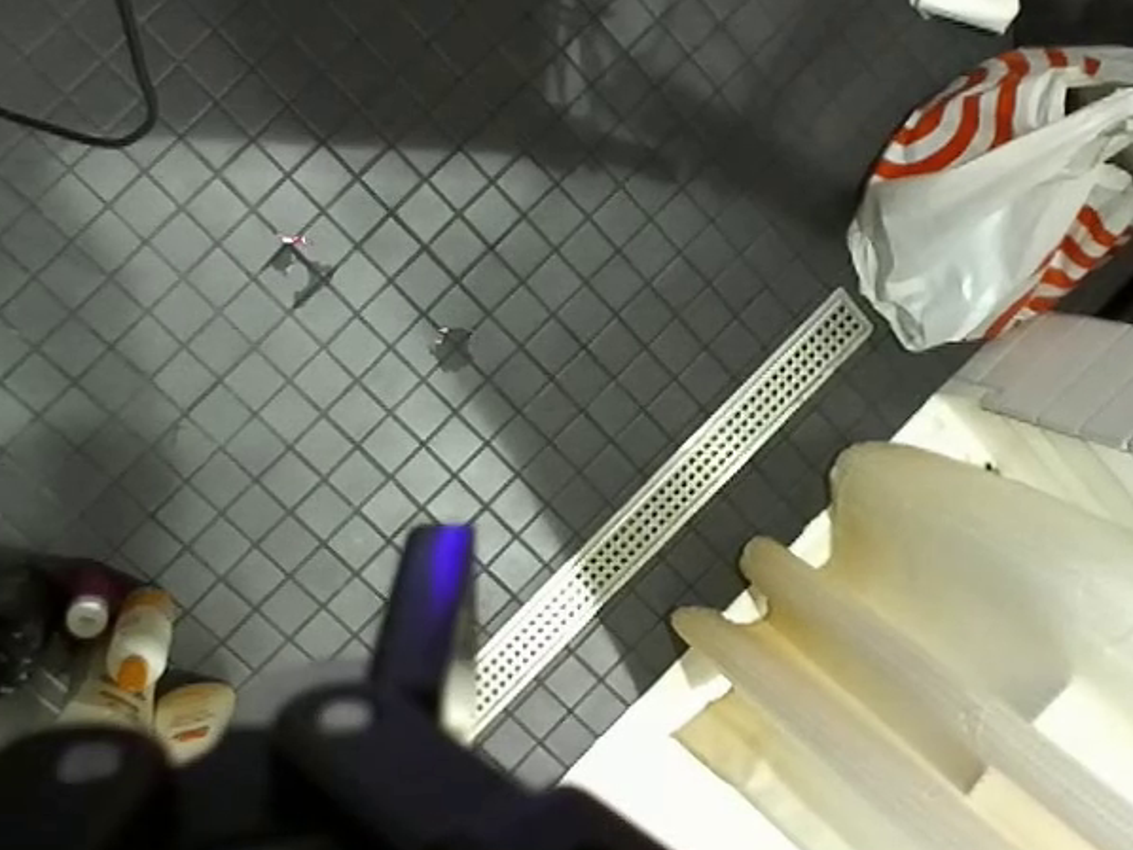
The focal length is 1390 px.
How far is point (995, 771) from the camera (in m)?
1.112
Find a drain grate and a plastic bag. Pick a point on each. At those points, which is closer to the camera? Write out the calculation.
Drain grate: at (531, 640), depth: about 157.3 cm
Plastic bag: at (1027, 167), depth: about 138.9 cm
Compare the depths: 138.9 < 157.3
Answer: plastic bag
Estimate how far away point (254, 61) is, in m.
1.411
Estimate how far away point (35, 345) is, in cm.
141.3
